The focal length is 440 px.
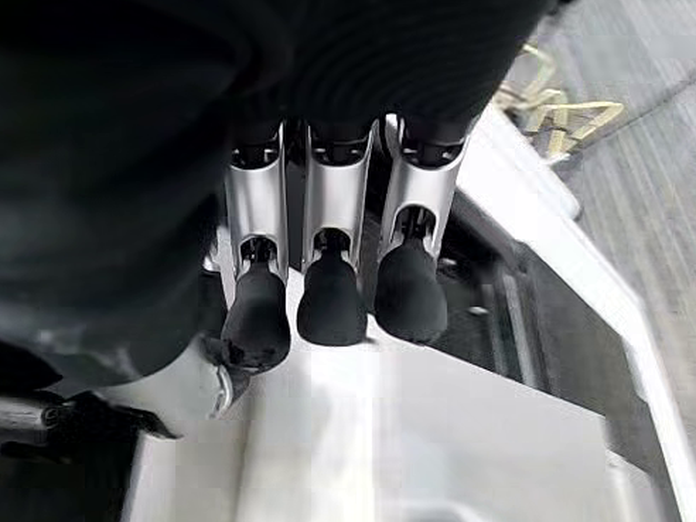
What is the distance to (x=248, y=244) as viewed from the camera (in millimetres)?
126

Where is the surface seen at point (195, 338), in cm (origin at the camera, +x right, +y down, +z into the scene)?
(-3.1, 1.6, 8.6)

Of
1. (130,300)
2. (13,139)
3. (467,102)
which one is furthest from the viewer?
(467,102)

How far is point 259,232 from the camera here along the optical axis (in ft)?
0.414

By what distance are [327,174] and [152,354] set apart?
64 mm

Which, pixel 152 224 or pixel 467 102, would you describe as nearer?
pixel 152 224

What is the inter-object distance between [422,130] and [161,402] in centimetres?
8.3

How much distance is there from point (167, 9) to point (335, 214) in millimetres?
76

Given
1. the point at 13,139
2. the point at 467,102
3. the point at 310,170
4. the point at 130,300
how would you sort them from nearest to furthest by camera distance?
the point at 13,139 < the point at 130,300 < the point at 467,102 < the point at 310,170

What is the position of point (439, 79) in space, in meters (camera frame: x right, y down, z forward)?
(0.014, -0.029, 0.079)

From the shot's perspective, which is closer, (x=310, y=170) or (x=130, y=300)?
(x=130, y=300)

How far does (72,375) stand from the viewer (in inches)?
2.75

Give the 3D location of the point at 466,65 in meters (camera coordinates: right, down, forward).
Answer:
(0.018, -0.030, 0.077)

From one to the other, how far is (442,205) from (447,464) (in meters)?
0.072

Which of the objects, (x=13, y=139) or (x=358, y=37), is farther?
(x=358, y=37)

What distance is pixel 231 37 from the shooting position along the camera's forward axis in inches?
2.19

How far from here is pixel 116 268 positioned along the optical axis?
0.060m

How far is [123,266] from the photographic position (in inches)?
2.38

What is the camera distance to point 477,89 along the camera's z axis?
8.4 centimetres

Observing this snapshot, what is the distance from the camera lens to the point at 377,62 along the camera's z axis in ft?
0.234

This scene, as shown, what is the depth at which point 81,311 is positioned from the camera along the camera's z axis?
6.1 centimetres

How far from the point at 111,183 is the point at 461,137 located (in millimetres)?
83

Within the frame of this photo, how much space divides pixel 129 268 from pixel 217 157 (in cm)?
2.2
